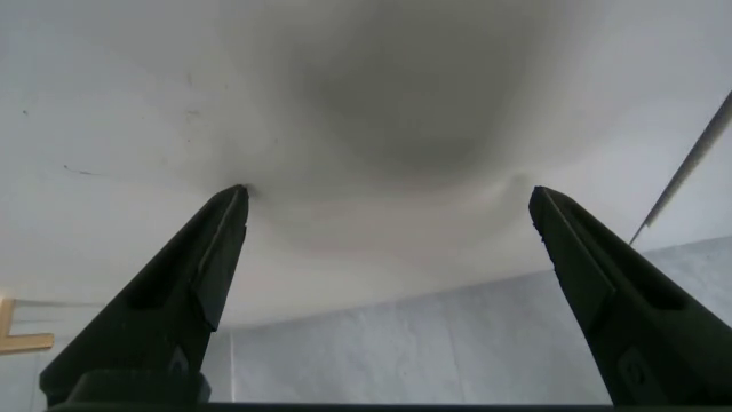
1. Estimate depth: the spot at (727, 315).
About 0.449 m
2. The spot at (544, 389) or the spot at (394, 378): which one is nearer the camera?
The spot at (544, 389)
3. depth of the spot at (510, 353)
About 0.581 m
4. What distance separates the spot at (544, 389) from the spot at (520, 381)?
About 0.034 m
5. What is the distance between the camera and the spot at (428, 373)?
About 0.650 m
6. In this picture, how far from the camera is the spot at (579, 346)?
About 0.529 m
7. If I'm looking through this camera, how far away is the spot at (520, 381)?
About 0.567 m
